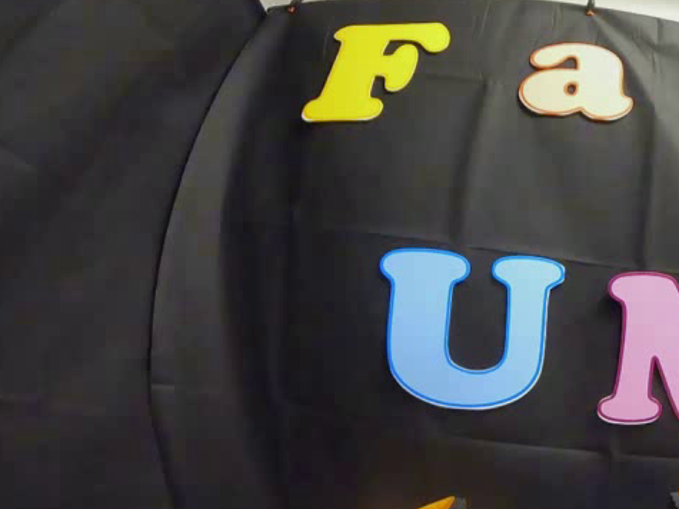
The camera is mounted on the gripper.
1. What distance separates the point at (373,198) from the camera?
approx. 82.6 centimetres
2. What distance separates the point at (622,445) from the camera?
approx. 56.4 centimetres
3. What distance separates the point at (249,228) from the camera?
approx. 92.2 centimetres
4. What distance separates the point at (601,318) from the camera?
approx. 61.3 centimetres
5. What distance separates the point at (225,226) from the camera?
approx. 92.3 centimetres
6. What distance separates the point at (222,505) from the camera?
approx. 76.4 centimetres
